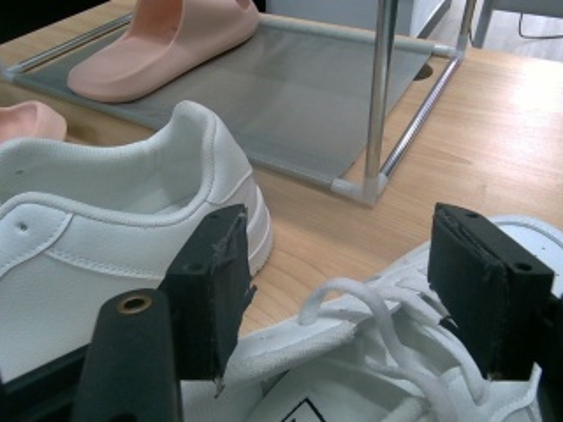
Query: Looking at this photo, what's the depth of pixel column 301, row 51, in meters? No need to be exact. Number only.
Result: 0.46
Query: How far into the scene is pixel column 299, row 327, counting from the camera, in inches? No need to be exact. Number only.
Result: 5
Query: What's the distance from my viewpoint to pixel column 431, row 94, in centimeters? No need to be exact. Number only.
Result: 36
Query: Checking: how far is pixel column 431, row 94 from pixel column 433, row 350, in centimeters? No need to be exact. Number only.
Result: 30
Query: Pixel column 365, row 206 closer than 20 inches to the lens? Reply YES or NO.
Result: YES.
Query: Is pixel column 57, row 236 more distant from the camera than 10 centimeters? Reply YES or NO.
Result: YES.
